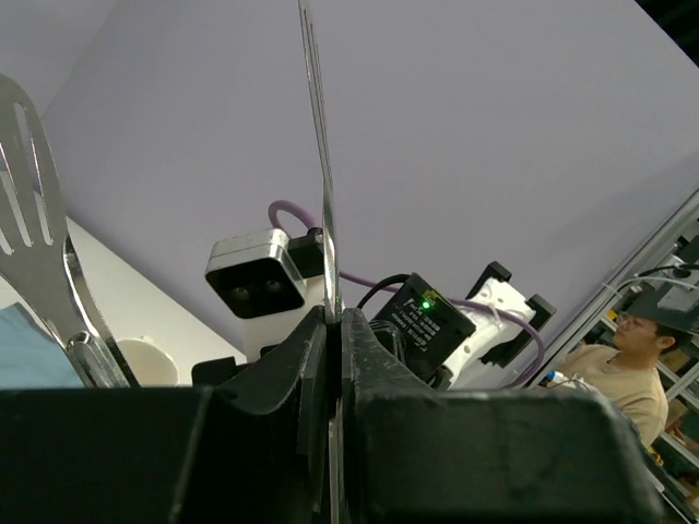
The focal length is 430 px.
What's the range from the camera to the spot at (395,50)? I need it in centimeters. About 72.8 centimeters.
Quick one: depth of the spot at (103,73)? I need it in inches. About 30.3 inches.
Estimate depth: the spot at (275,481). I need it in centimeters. About 6.3 centimeters.
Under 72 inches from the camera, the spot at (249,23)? Yes.
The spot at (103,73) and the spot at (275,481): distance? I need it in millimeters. About 918 millimeters.
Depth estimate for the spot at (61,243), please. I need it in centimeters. About 13.9 centimeters.
